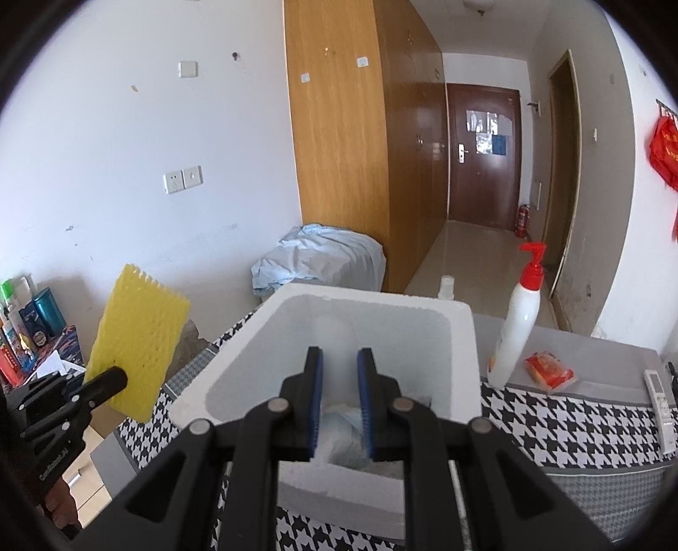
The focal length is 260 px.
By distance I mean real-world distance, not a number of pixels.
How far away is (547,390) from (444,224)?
3353 mm

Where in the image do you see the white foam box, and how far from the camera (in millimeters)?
[368, 305], 222 millimeters

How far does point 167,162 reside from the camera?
0.784 m

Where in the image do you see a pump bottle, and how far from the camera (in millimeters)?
[515,326], 249 millimeters

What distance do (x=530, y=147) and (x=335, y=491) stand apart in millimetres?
3866

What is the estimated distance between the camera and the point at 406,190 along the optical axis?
1.532 meters

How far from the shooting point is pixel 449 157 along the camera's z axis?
9.871 feet

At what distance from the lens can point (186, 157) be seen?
2.794 feet

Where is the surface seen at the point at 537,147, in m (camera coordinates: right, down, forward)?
(2.385, -1.690, 2.083)

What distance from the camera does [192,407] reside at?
0.129 meters

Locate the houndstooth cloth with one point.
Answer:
(564, 419)

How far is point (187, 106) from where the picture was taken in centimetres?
75.5

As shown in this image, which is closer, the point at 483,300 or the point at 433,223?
the point at 483,300

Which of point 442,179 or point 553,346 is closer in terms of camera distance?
point 553,346

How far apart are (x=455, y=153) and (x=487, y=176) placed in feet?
1.776

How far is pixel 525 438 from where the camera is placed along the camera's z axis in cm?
21.6

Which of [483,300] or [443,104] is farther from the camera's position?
[443,104]

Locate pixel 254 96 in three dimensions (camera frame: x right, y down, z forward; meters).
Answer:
(-0.443, -0.993, 1.024)

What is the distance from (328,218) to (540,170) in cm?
260.5

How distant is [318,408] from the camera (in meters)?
0.086

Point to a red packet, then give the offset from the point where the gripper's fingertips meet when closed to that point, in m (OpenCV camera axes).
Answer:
(548, 370), offset (0.302, 0.083, 0.141)
